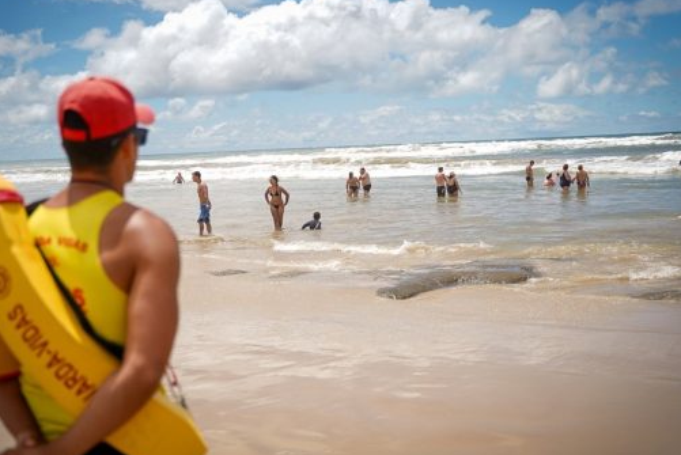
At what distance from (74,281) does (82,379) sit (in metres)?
0.26

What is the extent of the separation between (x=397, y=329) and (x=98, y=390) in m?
4.91

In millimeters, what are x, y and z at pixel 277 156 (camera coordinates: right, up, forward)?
(-8432, 9487, 78999)

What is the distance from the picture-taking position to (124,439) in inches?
61.1

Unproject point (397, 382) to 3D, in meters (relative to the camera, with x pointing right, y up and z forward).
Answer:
(0.44, -1.21, 4.59)

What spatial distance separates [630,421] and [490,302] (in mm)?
3611

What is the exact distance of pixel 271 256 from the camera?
1220cm

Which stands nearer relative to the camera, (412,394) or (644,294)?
(412,394)

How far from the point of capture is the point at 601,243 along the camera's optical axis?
479 inches

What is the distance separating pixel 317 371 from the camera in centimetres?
486

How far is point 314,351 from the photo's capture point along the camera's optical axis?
17.8ft

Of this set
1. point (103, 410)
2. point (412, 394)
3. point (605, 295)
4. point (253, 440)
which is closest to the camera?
point (103, 410)

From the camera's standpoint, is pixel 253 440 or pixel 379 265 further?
pixel 379 265

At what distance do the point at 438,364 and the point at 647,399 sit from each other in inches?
61.1

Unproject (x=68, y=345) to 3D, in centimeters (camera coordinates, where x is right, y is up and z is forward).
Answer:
(-71, -31, 150)

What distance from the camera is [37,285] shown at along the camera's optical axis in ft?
4.95

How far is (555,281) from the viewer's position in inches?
342

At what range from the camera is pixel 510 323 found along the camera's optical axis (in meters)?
6.37

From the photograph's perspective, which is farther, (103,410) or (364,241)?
(364,241)

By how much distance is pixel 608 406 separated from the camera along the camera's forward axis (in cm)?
408

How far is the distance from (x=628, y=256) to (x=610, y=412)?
24.8 feet

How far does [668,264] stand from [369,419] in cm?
793

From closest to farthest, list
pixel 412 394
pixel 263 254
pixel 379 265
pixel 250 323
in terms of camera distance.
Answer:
1. pixel 412 394
2. pixel 250 323
3. pixel 379 265
4. pixel 263 254
